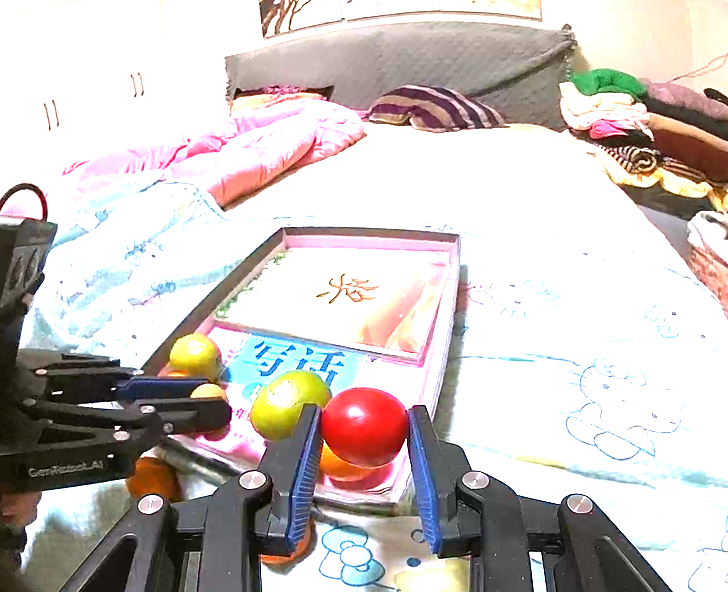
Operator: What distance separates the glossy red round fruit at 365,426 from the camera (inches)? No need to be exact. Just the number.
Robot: 4
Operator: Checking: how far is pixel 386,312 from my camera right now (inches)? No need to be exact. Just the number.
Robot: 12
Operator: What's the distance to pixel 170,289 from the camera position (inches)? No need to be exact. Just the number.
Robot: 14
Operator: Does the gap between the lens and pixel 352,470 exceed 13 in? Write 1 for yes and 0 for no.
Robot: 0
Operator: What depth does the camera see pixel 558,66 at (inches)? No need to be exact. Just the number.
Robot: 52
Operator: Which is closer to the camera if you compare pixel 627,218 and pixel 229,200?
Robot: pixel 627,218
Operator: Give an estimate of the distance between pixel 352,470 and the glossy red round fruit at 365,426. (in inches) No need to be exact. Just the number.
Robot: 3
